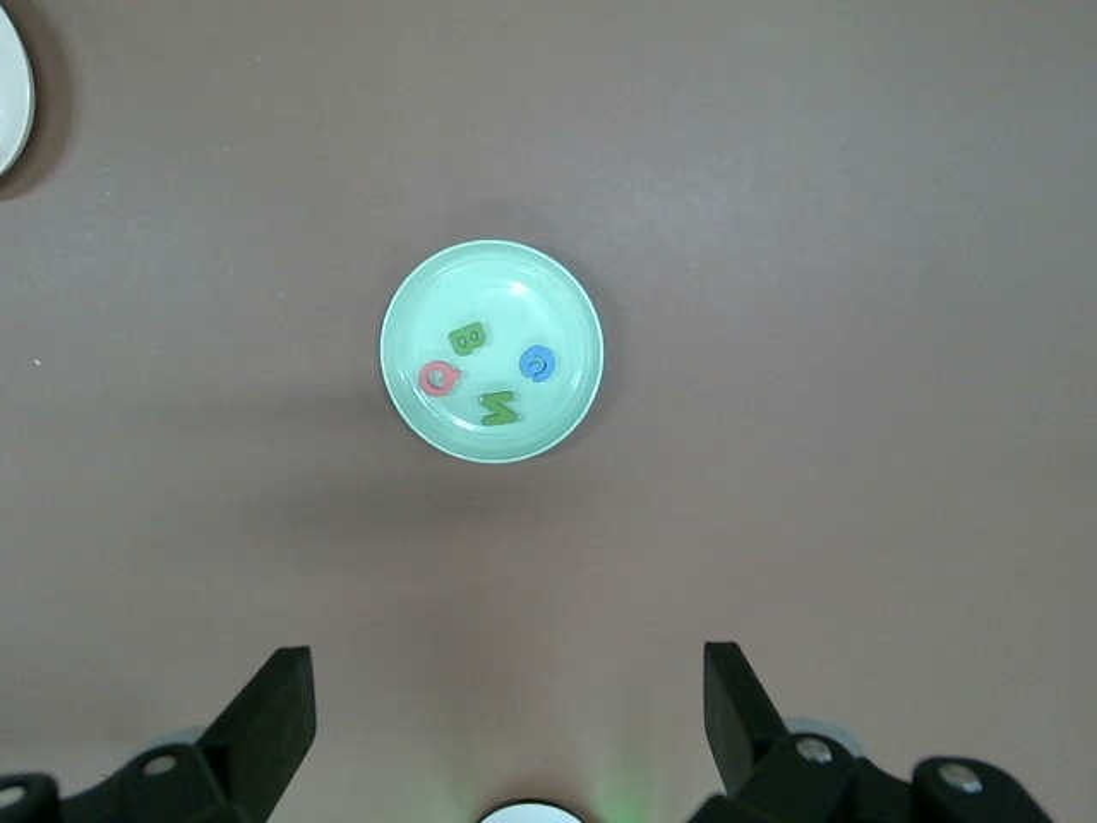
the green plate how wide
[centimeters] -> about 19.6 centimeters
